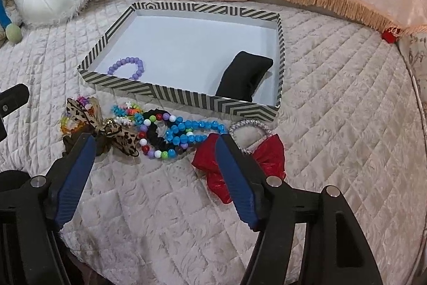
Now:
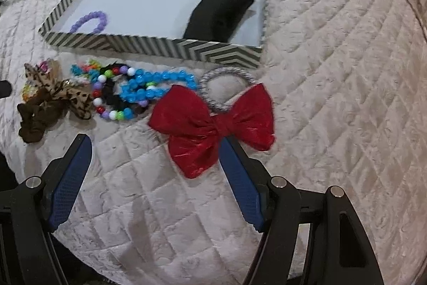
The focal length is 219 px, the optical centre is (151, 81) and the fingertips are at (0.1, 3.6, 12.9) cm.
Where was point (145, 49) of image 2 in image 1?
[184, 100]
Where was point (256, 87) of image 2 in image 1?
[272, 137]
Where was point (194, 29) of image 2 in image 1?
[226, 88]
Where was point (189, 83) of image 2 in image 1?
[220, 131]
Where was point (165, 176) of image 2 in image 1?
[202, 203]
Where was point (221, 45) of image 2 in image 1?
[248, 104]
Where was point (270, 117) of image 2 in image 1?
[282, 159]
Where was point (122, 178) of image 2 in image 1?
[165, 205]
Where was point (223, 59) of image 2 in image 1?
[247, 114]
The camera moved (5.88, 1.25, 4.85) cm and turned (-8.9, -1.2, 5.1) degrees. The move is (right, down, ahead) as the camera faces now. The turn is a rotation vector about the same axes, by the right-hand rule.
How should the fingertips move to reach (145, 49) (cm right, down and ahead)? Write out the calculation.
In image 1: (184, 100)
Lens distortion: small
Corrected for the turn = (184, 100) rotated by (8.9, 1.2, -5.1) degrees = (189, 63)
Disparity in x = 189 - 145 = 44 px
Pixels from centre = 189 - 151 = 38 px
Depth = (focal length * move right - pixels from centre * move ahead) / disparity = (219 * 5.88 - 38 * 4.85) / 44 = (1287.72 - 184.3) / 44 = 1103.42 / 44 = 25.1 cm
Right of the camera = (x - centre x) * depth / focal length = (145 - 151) * 25.1 / 219 = -0.7 cm
Down from the camera = (y - centre y) * depth / focal length = (49 - 81) * 25.1 / 219 = -3.7 cm
Offset = (right, down, depth) - fingertips = (-0.7, -3.7, 25.1) - (0.1, 3.6, 12.9) = (-0.8, -7.3, 12.2) cm
Would closing now pinch that exact spot? no
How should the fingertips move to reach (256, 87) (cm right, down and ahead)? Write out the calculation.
In image 1: (272, 137)
Lens distortion: too large to triangulate
Depth ≈ 17.9 cm
Right of the camera ≈ 9.3 cm
Down from the camera ≈ 0.5 cm
Offset = (right, down, depth) - fingertips = (9.3, 0.5, 17.9) - (0.1, 3.6, 12.9) = (9.2, -3.1, 5.0) cm
Would closing now pinch that exact spot? no
